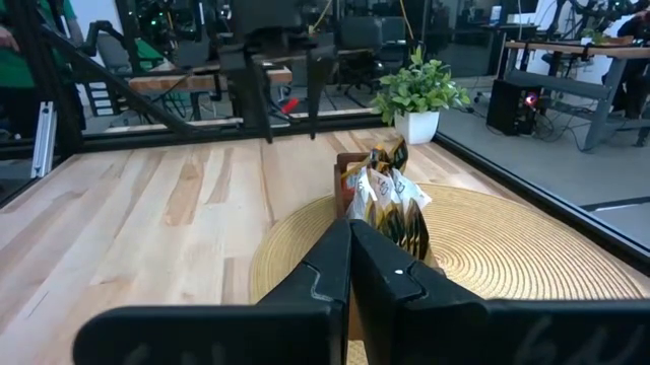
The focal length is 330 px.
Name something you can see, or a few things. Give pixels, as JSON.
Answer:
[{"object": "box", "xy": [349, 173]}]

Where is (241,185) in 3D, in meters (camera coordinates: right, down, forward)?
(-0.130, 0.002, 0.520)

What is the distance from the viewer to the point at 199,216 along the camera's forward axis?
435 mm

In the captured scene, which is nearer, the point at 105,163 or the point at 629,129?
the point at 105,163

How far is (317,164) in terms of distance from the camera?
58.7cm

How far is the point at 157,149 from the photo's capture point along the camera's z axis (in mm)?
686

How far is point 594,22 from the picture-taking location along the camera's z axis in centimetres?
279.6

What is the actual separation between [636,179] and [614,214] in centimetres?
62.0

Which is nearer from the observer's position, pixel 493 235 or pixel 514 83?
pixel 493 235

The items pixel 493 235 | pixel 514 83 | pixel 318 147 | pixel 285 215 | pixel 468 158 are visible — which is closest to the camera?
pixel 493 235

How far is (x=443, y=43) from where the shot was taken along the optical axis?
151.37 inches

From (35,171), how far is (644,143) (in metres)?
3.800

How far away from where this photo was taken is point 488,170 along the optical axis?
535 mm

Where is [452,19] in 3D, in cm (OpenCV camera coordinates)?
(146.7, -187.4, 373.7)

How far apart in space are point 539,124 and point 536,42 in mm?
800

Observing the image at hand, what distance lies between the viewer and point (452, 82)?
619 millimetres

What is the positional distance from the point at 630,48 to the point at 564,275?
8.518 feet

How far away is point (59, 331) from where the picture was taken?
0.272 metres
